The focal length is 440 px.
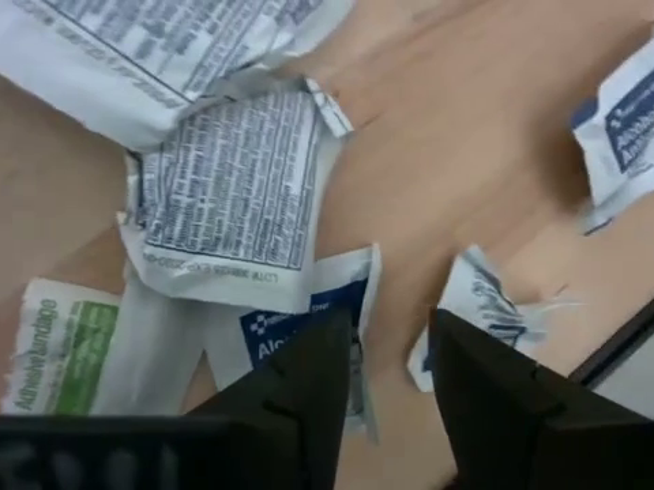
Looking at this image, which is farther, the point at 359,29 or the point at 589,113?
the point at 589,113

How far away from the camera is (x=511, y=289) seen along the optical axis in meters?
0.132

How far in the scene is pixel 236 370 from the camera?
0.322ft

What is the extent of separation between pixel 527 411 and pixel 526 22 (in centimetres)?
8.7

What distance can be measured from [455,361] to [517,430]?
0.075 ft

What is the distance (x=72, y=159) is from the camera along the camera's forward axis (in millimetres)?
75

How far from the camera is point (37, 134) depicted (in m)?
0.072

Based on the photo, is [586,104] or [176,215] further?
[586,104]

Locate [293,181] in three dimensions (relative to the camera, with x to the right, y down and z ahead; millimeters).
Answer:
(-6, -12, 85)

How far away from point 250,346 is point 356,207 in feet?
0.127

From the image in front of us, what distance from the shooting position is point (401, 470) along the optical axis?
143 millimetres

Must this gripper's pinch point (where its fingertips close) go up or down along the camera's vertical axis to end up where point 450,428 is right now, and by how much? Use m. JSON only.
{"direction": "down", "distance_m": 0.018}

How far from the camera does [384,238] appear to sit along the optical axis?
10.7 centimetres

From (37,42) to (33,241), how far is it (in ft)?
0.107

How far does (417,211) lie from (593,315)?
0.095 m

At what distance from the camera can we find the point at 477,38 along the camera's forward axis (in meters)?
0.097

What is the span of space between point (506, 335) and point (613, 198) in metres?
0.051

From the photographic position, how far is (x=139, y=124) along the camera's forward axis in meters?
0.072

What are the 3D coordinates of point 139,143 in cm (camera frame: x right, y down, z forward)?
(-3.1, -1.7, 7.4)

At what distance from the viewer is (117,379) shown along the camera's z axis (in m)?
0.088

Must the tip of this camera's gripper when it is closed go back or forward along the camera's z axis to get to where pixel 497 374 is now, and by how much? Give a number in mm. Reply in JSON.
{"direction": "back", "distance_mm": 39}

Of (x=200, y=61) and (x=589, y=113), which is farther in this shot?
(x=589, y=113)

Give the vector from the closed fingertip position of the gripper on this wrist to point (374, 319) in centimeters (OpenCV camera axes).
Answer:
(-0.2, -0.1, 0.6)

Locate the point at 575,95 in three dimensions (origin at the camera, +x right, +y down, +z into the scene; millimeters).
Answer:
(66, -40, 114)

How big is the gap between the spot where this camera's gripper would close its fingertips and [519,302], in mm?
54
